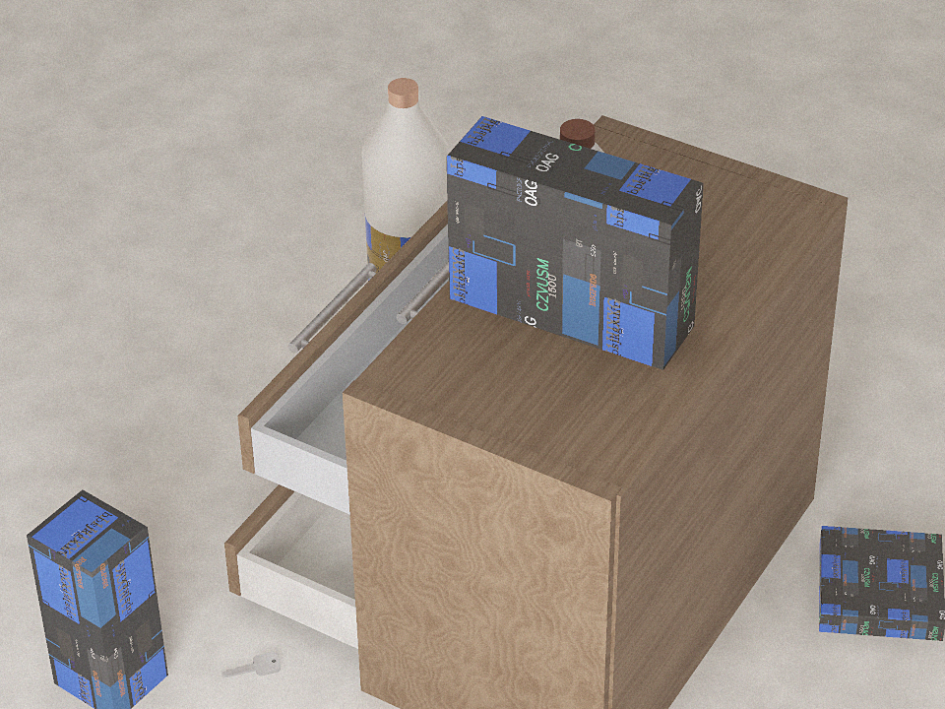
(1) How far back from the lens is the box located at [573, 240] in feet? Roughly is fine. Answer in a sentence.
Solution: The box located at [573, 240] has a depth from the camera of 7 feet.
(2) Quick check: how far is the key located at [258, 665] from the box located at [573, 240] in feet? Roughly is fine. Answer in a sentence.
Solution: The distance from the key located at [258, 665] to the box located at [573, 240] is 2 feet.
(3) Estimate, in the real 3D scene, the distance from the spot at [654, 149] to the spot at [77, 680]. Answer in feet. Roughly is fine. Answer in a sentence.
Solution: The Euclidean distance from the spot at [654, 149] to the spot at [77, 680] measures 2 feet.
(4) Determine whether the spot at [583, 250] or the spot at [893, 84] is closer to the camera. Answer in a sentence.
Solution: Comparing the spot at [583, 250] with the spot at [893, 84], the nearer to the camera is the spot at [583, 250].
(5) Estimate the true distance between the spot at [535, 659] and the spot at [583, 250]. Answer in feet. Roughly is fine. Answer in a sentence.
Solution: The straight-line distance between the spot at [535, 659] and the spot at [583, 250] is 1 foot.
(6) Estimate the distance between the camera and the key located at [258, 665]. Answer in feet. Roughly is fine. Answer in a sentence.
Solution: Looking through the camera, the key located at [258, 665] is about 7 feet away.
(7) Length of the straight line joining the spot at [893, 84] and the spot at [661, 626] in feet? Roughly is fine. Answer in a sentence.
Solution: The estimated distance from the spot at [661, 626] to the spot at [893, 84] is 3 feet.
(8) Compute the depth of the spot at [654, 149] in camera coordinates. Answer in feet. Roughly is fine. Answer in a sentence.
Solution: The spot at [654, 149] sits 7 feet from the camera.
